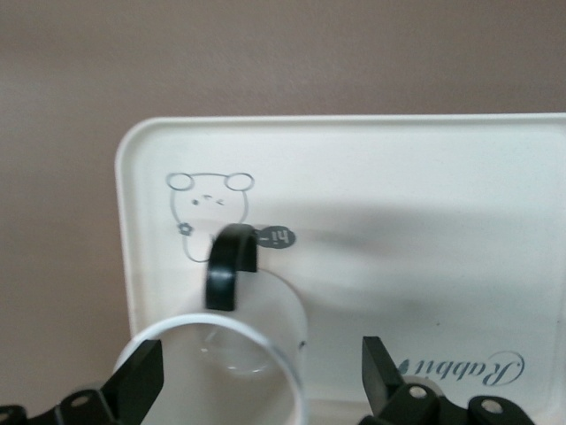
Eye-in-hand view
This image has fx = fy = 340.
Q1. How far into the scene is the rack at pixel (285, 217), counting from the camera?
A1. not in view

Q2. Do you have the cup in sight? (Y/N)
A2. Y

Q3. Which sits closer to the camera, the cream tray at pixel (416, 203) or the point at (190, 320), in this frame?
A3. the point at (190, 320)

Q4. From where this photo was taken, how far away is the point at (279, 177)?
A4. 229 millimeters

